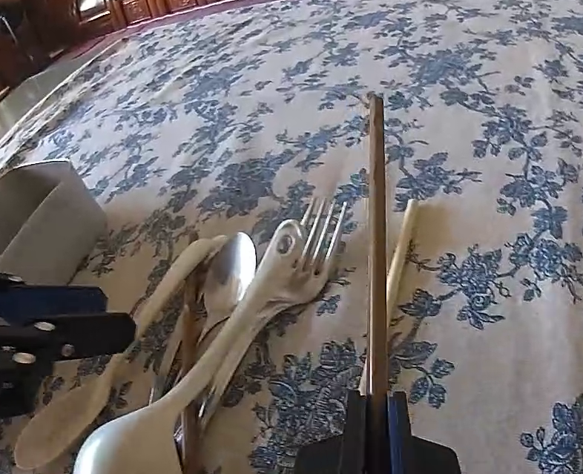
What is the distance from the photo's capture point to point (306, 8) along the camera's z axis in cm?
58.9

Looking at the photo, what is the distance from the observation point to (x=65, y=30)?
68.05 inches

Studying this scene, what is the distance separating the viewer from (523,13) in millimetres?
423

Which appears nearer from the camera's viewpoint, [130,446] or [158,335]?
[130,446]

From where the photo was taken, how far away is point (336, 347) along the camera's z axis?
19.1 cm

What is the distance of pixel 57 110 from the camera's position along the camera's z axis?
0.612 metres

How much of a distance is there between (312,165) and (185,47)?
41.4 cm

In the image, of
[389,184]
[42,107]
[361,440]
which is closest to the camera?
[361,440]

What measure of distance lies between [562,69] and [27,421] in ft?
1.501

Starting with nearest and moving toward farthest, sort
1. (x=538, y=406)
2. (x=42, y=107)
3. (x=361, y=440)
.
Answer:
(x=361, y=440), (x=538, y=406), (x=42, y=107)

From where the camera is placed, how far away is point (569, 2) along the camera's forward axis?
1.433ft

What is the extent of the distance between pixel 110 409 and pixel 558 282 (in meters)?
0.222

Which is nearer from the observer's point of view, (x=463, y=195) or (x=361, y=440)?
(x=361, y=440)

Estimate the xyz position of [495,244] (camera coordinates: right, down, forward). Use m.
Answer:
(0.098, 0.002, 0.205)

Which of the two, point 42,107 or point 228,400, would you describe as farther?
point 42,107

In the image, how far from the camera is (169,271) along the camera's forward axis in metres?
0.249

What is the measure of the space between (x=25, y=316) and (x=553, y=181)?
0.914 feet

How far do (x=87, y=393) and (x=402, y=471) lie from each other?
0.187 m

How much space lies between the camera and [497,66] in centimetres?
33.6

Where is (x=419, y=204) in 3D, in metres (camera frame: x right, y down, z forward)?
(0.068, -0.018, 0.240)

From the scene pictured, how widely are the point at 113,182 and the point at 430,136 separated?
9.98 inches

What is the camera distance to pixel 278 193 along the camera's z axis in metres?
0.281

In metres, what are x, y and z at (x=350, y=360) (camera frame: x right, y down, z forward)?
(0.024, 0.052, 0.185)
